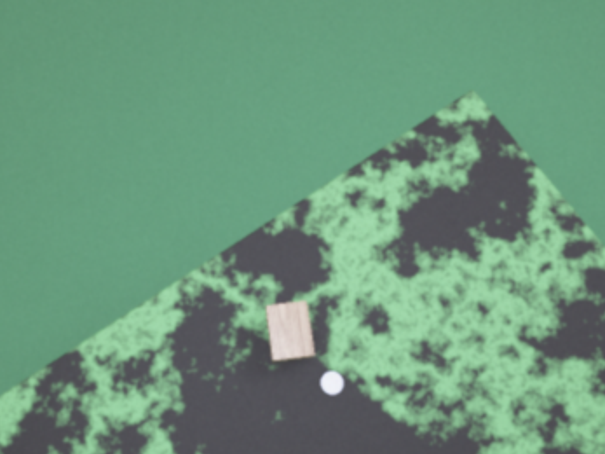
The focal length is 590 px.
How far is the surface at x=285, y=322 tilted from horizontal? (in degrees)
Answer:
0°
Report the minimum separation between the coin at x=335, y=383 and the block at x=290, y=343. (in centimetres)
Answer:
2 cm
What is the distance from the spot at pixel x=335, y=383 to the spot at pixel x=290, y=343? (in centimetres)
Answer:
7 cm
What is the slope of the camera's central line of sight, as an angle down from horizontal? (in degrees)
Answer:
74°
